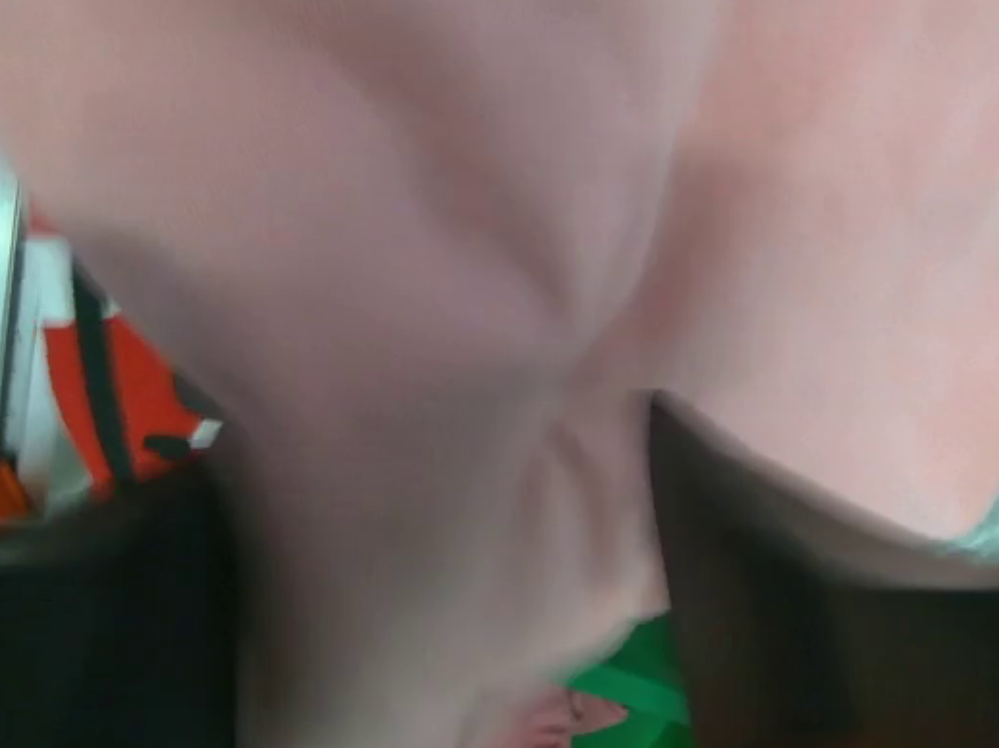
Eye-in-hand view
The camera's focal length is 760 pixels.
Right now, the pink fabric at column 452, row 149 is 50 mm from the gripper tips.
